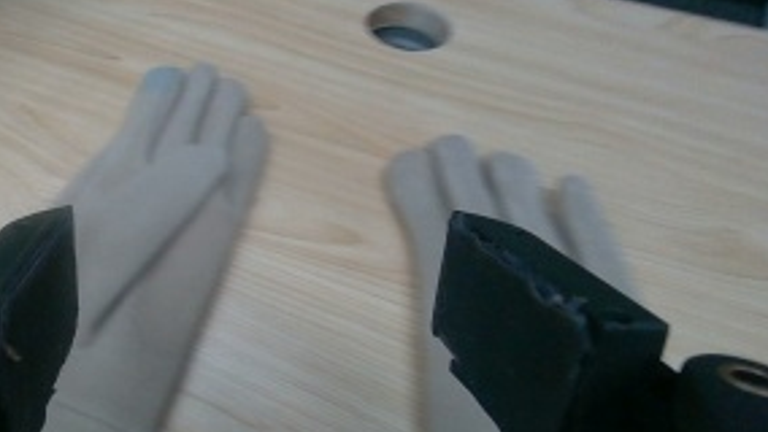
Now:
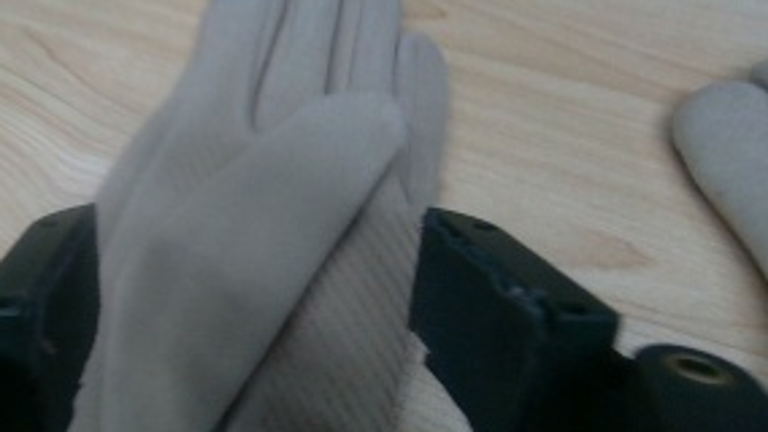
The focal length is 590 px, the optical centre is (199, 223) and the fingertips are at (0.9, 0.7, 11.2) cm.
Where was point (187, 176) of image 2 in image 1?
[109, 187]
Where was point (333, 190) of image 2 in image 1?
[184, 193]
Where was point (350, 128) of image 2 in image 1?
[197, 161]
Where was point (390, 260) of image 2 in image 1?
[215, 234]
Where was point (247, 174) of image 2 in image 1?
[139, 184]
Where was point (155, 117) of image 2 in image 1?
[95, 157]
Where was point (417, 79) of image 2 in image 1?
[246, 140]
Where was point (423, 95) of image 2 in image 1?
[248, 149]
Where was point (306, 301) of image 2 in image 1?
[166, 247]
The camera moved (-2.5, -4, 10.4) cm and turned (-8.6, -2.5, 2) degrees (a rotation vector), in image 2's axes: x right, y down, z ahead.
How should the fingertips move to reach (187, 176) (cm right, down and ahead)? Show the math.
Match in image 1: (109, 187)
Lens distortion: small
Without the rotation = (109, 187) rotated by (8.6, 2.5, -2) degrees = (131, 100)
Parallax in y = 100 - 176 = -76 px
Pixels from centre = 100 - 223 = -123 px
Depth = (focal length × move down - pixels from centre × move ahead) / parallax = (590 × (-4) - (-123) × 10.4) / (-76) = (-2360 - (-1279.2)) / (-76) = -1080.8 / (-76) = 14.2 cm
Right of the camera = (x - centre x) × depth / focal length = (187 - 199) × 14.2 / 590 = -0.3 cm
Down from the camera = (y - centre y) × depth / focal length = (176 - 223) × 14.2 / 590 = -1.1 cm
Offset = (right, down, depth) - fingertips = (-0.3, -1.1, 14.2) - (0.9, 0.7, 11.2) = (-1.2, -1.8, 3.0) cm
Between the fingers? no
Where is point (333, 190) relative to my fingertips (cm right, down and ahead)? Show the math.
Match in image 1: (184, 193)
Lens distortion: small
Without the rotation = (184, 193) rotated by (8.6, 2.5, -2) degrees = (207, 103)
Parallax in x = 207 - 333 = -126 px
Pixels from centre = 207 - 199 = 8 px
Depth = (focal length × move right - pixels from centre × move ahead) / parallax = (590 × (-2.5) - 8 × 10.4) / (-126) = (-1475 - 83.2) / (-126) = -1558.2 / (-126) = 12.4 cm
Right of the camera = (x - centre x) × depth / focal length = (333 - 199) × 12.4 / 590 = 2.8 cm
Down from the camera = (y - centre y) × depth / focal length = (190 - 223) × 12.4 / 590 = -0.7 cm
Offset = (right, down, depth) - fingertips = (2.8, -0.7, 12.4) - (0.9, 0.7, 11.2) = (1.9, -1.4, 1.2) cm
Between the fingers? no
